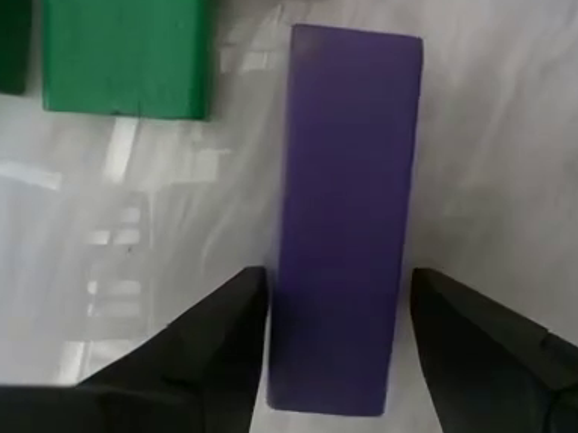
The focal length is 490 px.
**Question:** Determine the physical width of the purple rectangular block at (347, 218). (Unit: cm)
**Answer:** 2.2 cm

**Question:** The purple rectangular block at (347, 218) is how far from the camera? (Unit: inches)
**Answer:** 3.5 in

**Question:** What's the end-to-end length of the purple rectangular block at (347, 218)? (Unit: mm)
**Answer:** 71 mm

